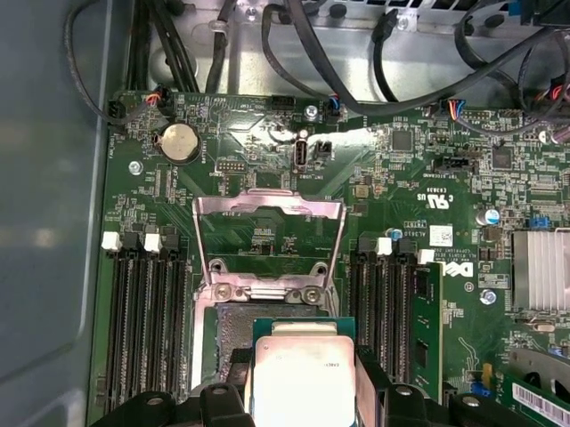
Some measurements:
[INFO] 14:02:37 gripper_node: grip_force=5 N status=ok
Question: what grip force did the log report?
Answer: 5 N

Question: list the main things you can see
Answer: Circuit board, CPU, open socket bracket, memory slots, coin cell, cables, heatsink, gripper

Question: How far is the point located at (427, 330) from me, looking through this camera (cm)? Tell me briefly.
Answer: The point located at (427, 330) is at a depth of 16.8cm.

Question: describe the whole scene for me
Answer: A black gripper at the bottom of the view is holding a processor near an open socket on a green circuit board. Banks of black memory slots sit on both sides of the socket, with a round coin cell at upper left and a finned silver heatsink at right. Dark cables run along the top inside the metal chassis.

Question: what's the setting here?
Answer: Inside an open metal computer chassis

